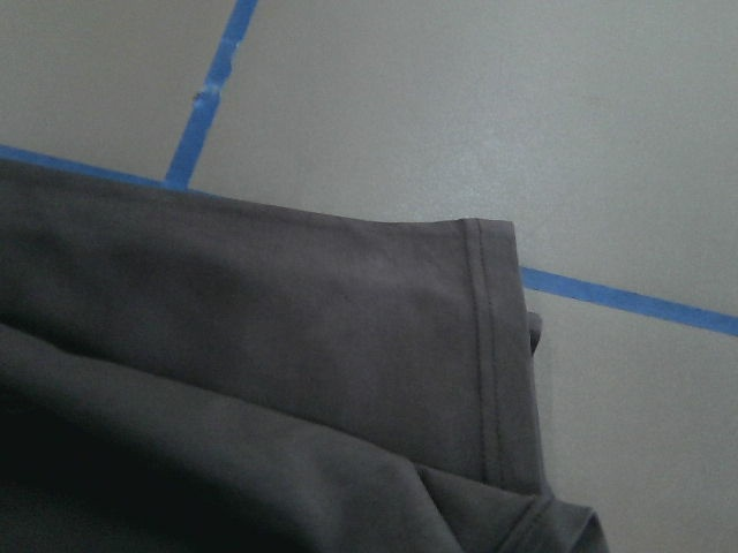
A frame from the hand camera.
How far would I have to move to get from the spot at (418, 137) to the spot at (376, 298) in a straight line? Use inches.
Somewhere around 3.6 inches.

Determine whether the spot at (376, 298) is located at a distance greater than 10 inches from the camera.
nope

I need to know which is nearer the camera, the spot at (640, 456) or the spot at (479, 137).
The spot at (640, 456) is the nearer one.

